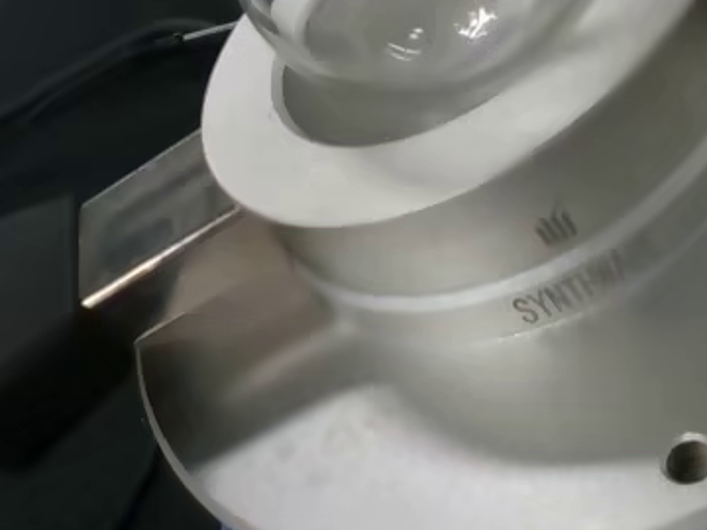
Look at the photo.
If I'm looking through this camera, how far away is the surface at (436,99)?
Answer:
Around 15.1cm.
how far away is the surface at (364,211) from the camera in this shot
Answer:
14.7cm or so.
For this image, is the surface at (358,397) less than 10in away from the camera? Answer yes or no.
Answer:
Yes.
